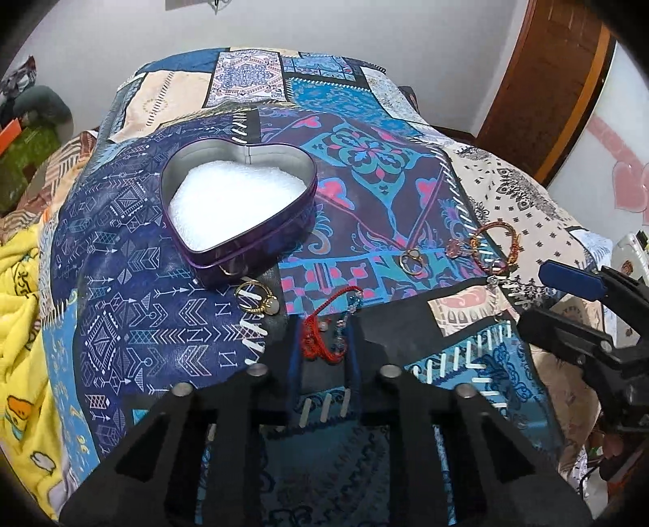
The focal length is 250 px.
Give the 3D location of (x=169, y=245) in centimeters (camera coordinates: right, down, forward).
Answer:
(-9.7, -1.0, 13.3)

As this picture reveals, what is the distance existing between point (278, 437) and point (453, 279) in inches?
5.95

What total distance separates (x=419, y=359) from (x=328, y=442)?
66 mm

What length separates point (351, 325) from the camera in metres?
0.107

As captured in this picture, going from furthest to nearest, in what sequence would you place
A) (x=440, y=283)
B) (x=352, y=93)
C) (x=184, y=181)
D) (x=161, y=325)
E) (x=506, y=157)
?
(x=506, y=157)
(x=352, y=93)
(x=440, y=283)
(x=184, y=181)
(x=161, y=325)

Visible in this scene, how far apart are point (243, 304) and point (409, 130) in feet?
1.572

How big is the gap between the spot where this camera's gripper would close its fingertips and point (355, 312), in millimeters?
18

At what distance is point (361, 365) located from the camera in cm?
8.2

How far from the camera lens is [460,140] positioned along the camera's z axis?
173.3cm

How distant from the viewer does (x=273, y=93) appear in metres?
0.427

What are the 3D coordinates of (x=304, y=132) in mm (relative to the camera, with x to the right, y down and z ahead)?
(-19, -114, 199)

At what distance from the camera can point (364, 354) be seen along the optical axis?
0.291 ft

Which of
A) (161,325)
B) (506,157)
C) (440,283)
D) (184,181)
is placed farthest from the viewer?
(506,157)

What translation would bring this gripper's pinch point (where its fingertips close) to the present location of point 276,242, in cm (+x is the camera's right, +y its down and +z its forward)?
(-2.7, -4.5, 0.2)

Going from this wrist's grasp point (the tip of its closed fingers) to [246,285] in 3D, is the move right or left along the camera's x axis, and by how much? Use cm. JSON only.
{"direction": "left", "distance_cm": 4.2}

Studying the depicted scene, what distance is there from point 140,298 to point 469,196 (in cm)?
29.2

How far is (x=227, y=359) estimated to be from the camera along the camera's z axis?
10.2cm

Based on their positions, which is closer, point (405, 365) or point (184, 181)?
point (405, 365)

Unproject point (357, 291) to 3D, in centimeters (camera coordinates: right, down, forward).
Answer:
(1.9, 1.7, 14.2)

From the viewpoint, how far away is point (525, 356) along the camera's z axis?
0.130 meters

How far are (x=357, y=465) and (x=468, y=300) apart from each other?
128 mm

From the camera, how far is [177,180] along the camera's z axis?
13.7cm

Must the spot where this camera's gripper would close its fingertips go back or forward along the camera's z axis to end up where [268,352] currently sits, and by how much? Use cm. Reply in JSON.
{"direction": "back", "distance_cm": 4.2}

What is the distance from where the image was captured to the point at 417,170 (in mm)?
208

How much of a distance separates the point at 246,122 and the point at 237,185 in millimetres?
98

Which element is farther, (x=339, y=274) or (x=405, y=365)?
(x=339, y=274)

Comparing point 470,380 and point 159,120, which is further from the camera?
point 159,120
